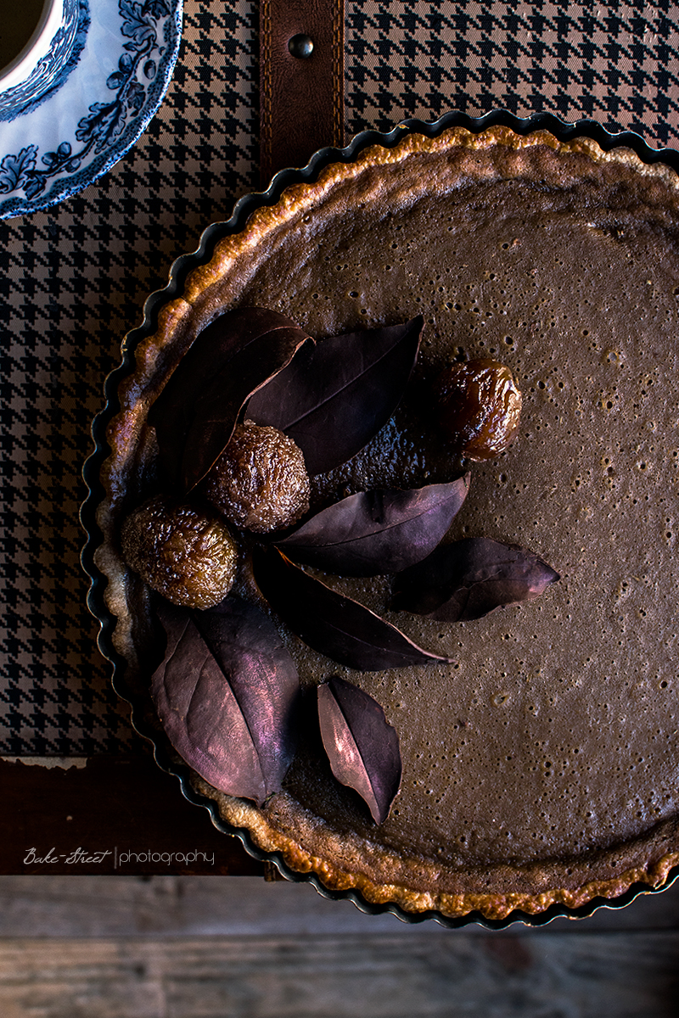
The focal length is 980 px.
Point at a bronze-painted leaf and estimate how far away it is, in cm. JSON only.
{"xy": [228, 696], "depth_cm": 28.2}
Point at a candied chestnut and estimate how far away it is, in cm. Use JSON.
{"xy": [180, 551], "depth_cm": 27.2}
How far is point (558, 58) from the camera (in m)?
0.34
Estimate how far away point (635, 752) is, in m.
0.31
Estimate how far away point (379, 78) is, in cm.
33.0
